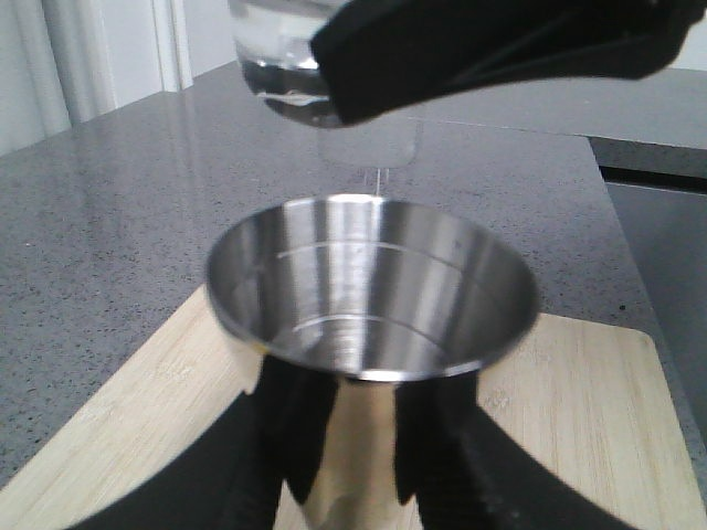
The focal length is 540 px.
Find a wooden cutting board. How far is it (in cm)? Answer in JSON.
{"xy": [580, 394], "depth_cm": 28.2}
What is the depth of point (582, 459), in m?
0.246
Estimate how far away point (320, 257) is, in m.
0.094
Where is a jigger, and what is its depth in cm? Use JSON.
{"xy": [371, 304], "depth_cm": 9.9}
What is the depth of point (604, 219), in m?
0.513
